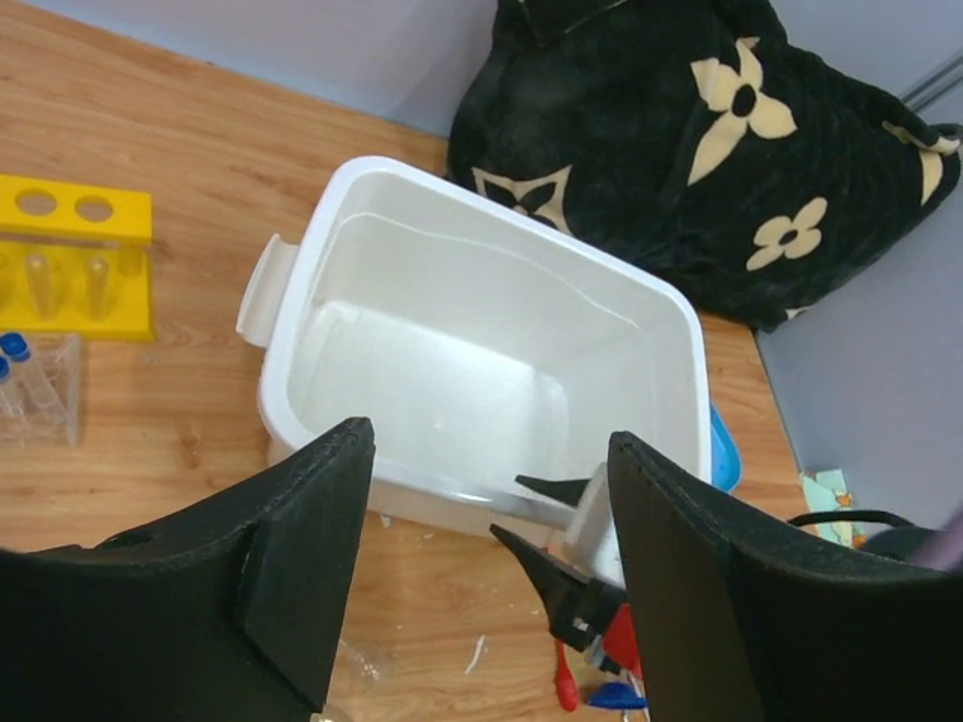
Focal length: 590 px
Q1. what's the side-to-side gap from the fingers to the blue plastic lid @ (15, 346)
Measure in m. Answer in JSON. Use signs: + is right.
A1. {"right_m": -0.292}

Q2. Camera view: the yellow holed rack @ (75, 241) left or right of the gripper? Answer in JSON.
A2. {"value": "left"}

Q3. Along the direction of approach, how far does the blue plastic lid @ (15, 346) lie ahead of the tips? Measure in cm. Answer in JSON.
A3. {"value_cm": 14.8}

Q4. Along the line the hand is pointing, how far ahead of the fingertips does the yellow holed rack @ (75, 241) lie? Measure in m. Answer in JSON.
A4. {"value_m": 0.236}

